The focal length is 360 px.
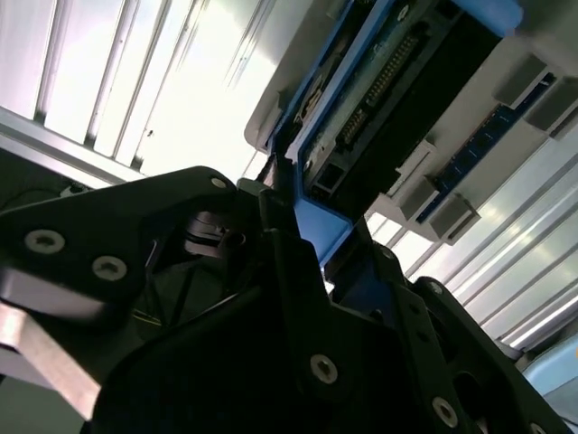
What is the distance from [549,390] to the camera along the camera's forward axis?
0.414 metres

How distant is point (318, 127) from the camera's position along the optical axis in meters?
0.140

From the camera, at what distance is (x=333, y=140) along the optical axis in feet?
0.390

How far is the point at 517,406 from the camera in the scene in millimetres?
81

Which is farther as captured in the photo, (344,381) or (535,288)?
(535,288)

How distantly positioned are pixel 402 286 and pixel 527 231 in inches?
11.83

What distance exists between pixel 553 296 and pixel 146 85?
0.449 metres

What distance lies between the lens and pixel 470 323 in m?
0.108

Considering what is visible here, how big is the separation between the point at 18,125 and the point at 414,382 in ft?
1.118

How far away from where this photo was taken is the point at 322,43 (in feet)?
0.813

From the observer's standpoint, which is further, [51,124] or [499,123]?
[51,124]

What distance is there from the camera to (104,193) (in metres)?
0.081

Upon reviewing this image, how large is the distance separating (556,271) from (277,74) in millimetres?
342

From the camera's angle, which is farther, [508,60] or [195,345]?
[508,60]

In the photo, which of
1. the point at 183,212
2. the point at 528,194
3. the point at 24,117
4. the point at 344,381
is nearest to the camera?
the point at 344,381

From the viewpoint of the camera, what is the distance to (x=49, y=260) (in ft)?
0.200

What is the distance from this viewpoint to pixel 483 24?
9.0 cm

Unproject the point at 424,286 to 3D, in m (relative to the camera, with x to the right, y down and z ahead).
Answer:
(0.045, 0.023, 0.116)

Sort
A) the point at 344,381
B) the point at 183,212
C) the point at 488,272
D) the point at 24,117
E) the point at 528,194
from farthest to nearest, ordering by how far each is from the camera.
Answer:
the point at 488,272, the point at 528,194, the point at 24,117, the point at 183,212, the point at 344,381

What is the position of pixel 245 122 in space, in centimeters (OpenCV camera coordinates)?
(-3.3, -7.4, 28.5)

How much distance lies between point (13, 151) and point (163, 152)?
0.125 m

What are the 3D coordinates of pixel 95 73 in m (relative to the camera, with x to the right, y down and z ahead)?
(-0.144, -0.106, 0.266)

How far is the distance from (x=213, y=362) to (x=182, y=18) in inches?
9.90
